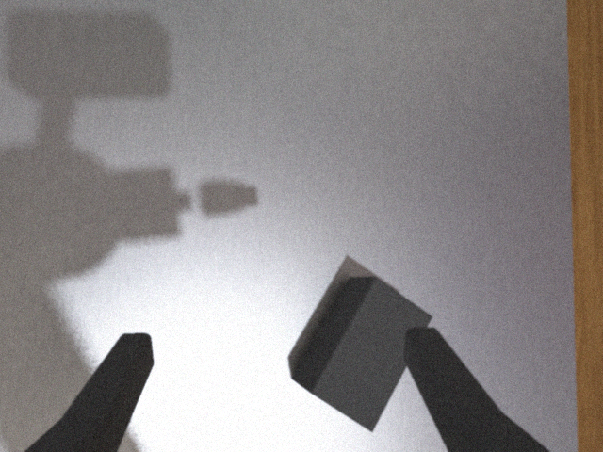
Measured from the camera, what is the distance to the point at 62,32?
9.43 inches

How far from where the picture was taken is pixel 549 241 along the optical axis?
1.051 ft

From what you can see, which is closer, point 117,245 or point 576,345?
point 117,245

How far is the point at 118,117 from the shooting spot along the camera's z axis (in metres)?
0.244

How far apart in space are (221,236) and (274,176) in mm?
46

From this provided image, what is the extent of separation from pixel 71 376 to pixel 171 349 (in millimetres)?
49

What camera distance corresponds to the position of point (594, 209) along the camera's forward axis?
1.563 meters

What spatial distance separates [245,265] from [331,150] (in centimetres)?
8.6

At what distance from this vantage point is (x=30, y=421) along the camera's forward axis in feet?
0.708

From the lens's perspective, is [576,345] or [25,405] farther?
[576,345]

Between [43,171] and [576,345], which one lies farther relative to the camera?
[576,345]

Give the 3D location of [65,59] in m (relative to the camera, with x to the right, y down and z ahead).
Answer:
(-0.125, -0.088, 0.239)

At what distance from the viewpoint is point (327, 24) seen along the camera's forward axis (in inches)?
11.33

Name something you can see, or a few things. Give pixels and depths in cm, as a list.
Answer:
- block (361, 350): 23.6 cm

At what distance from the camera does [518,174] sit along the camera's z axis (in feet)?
1.046

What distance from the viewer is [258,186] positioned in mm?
263

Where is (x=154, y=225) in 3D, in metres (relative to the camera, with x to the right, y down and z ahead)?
(-0.078, 0.000, 0.244)

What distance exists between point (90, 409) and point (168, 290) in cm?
16.2
